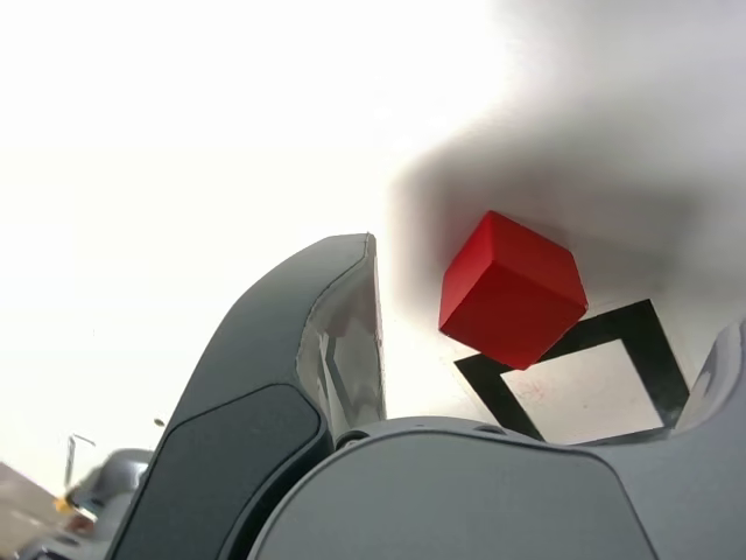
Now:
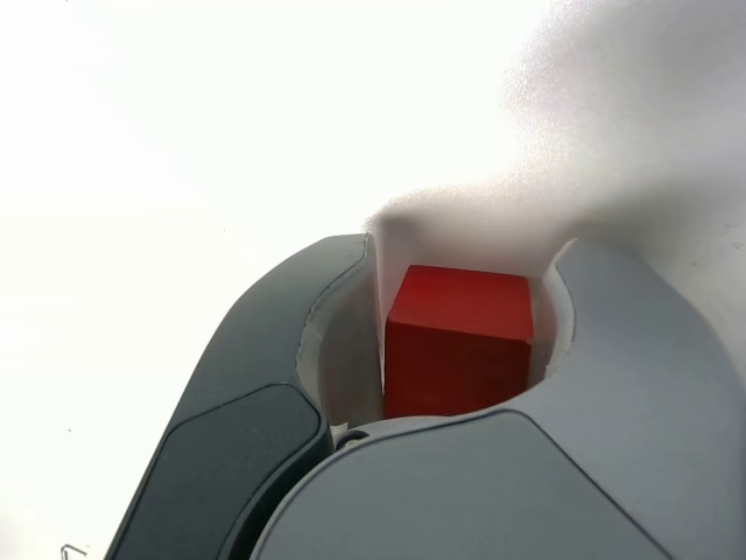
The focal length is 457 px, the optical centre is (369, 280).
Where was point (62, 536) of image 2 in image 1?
[70, 427]
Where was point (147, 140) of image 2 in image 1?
[221, 81]
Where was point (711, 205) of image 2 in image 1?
[686, 193]
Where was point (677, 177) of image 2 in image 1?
[667, 169]
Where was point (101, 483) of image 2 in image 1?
[119, 383]
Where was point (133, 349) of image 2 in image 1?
[173, 267]
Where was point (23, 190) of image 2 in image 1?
[78, 111]
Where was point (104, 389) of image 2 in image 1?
[136, 300]
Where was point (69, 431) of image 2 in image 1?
[92, 336]
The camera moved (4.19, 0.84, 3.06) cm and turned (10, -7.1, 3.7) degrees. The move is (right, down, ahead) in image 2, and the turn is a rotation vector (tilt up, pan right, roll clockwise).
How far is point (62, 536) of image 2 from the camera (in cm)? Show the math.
Same point in image 1: (70, 427)
Lens distortion: small
With the camera's turn undone = (70, 427) rotated by (-10, 7.1, -3.7) degrees = (139, 525)
Parallax in x = 139 − 62 = 77 px
Pixels from centre = 139 − 369 = -230 px
Depth = (focal length × move right − pixels from centre × move ahead) ÷ parallax = (457 × 4.19 − (-230) × 3.06) ÷ 77 = (1914.83 − (-703.8)) ÷ 77 = 2618.63 ÷ 77 = 34.0 cm
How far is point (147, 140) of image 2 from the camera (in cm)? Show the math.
Same point in image 1: (221, 81)
Lens distortion: small
With the camera's turn undone = (221, 81) rotated by (-10, 7.1, -3.7) degrees = (279, 182)
Parallax in x = 279 − 147 = 132 px
Pixels from centre = 279 − 369 = -90 px
Depth = (focal length × move right − pixels from centre × move ahead) ÷ parallax = (457 × 4.19 − (-90) × 3.06) ÷ 132 = (1914.83 − (-275.4)) ÷ 132 = 2190.23 ÷ 132 = 16.6 cm
